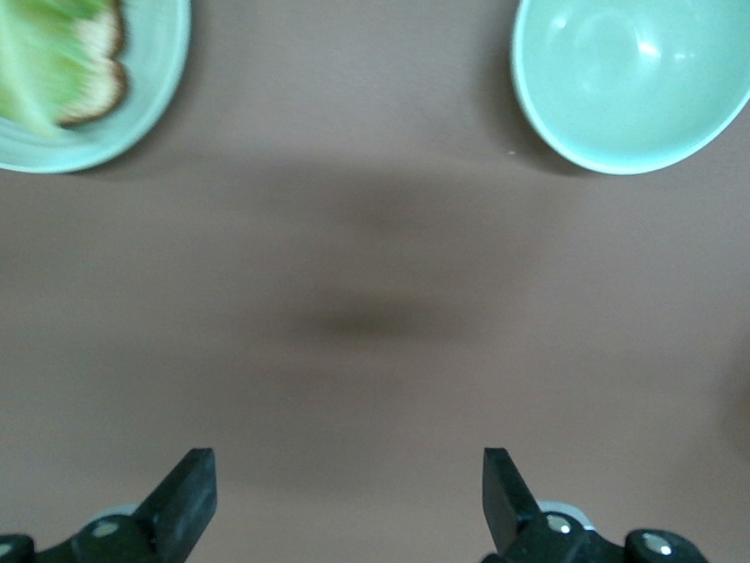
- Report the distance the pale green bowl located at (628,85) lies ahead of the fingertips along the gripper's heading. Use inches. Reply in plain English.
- The approach depth from the fingertips to the pale green bowl located at (628,85) is about 4.9 inches.
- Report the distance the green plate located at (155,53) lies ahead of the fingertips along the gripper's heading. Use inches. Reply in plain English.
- The approach depth from the fingertips to the green plate located at (155,53) is about 4.7 inches.
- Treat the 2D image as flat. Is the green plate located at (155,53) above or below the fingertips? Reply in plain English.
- In the 2D image, the green plate located at (155,53) is above the fingertips.
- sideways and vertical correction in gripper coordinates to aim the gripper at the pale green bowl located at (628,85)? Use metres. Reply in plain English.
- The sideways and vertical offset from the gripper's axis to the pale green bowl located at (628,85) is 0.161 metres to the right and 0.174 metres up.
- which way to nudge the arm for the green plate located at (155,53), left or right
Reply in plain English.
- From the hand's current position, the green plate located at (155,53) is to the left.
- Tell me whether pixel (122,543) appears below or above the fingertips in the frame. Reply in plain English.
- Pixel (122,543) appears below the fingertips in the frame.
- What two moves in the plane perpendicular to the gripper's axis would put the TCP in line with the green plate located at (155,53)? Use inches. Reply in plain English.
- The sideways and vertical offset from the gripper's axis to the green plate located at (155,53) is 4.8 inches to the left and 7.5 inches up.
